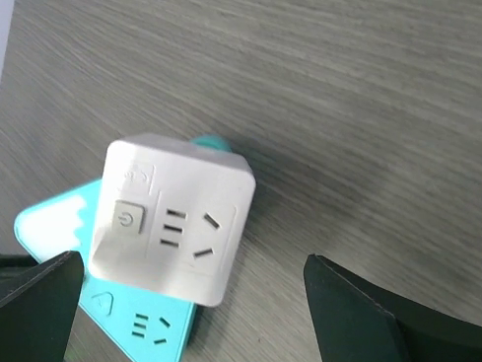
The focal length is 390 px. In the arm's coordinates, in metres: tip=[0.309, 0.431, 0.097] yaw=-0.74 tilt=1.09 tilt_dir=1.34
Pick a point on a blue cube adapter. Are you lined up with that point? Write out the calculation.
Blue cube adapter: pixel (148, 323)
Where the gripper would land if lowered vertically: (208, 263)
Error right in the image: about -0.076 m
Error up in the image: about -0.045 m
Image right, in the arm's axes = (cos(yaw), sin(yaw)) = (cos(-0.74), sin(-0.74)) = (0.738, -0.674)
Image up, in the arm's axes = (-sin(yaw), cos(yaw)) = (0.674, 0.738)
Move = error right * image right + error up * image up = -0.076 * (0.738, -0.674) + (-0.045) * (0.674, 0.738) = (-0.086, 0.018) m
Target = tip + move = (0.309, 0.431) + (-0.086, 0.018) = (0.223, 0.449) m
Distance to move = sqrt((-0.086)^2 + 0.018^2) = 0.088 m
Lined up (within 0.02 m)? 0.088 >= 0.02, so no
